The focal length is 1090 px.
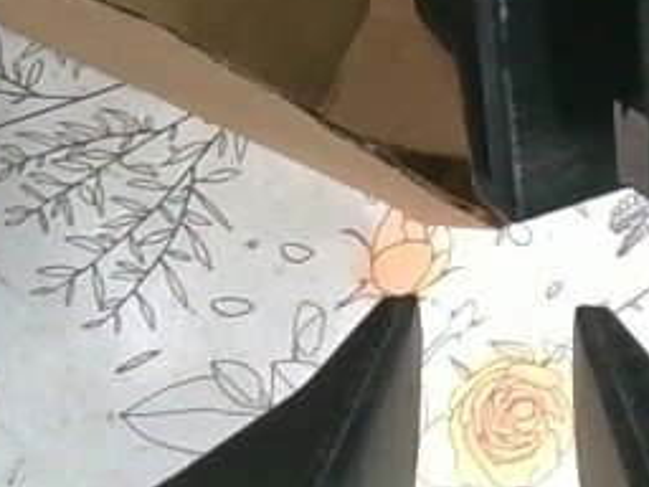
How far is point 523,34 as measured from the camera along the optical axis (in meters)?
0.108

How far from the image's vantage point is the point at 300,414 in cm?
10.7

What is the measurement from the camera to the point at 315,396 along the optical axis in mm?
112

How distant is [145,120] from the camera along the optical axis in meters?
0.207

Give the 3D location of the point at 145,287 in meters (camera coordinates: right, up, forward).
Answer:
(-0.031, -0.008, 0.203)

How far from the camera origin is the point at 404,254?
8.43 inches

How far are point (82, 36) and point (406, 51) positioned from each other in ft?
0.190

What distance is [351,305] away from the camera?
0.211 m

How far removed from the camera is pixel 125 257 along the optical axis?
0.667 ft

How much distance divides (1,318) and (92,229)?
0.021 m

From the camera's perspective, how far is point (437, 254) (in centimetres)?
21.6

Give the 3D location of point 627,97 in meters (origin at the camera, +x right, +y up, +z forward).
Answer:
(0.032, 0.016, 0.113)

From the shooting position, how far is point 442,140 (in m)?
0.193

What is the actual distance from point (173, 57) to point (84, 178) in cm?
3.0

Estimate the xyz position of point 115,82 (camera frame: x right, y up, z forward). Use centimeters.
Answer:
(-3.7, 2.9, 20.6)
